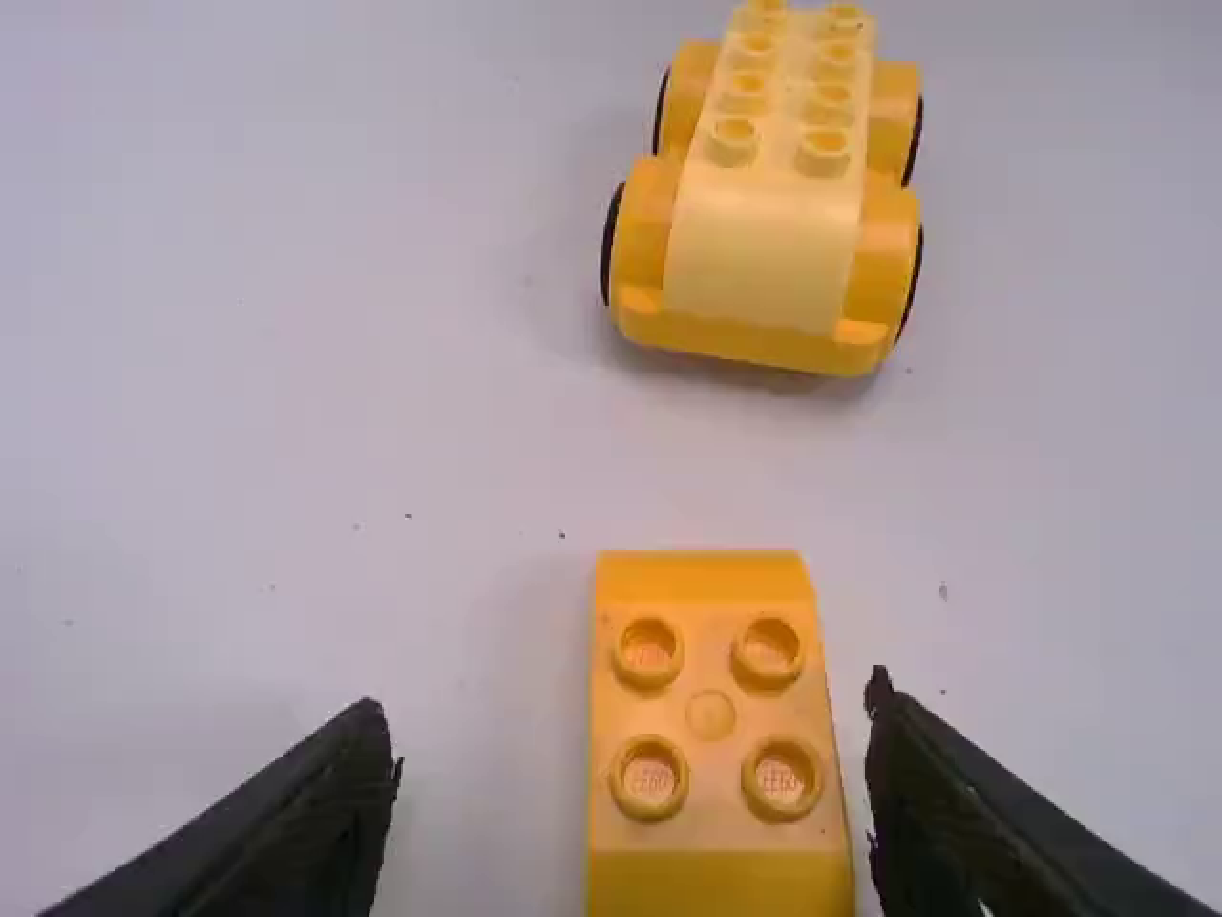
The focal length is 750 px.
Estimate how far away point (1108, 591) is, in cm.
12.8
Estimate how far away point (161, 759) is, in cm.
11.3
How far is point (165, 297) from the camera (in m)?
0.170
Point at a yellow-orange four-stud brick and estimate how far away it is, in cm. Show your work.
Pixel: (711, 713)
Opposite edges: (592, 734), (833, 734)
Apparent size = 833 - 592 = 241 px
Actual size ~ 2.9 cm
Depth = focal length * actual size / apparent size = 750 * 2.9 / 241 = 9.0 cm
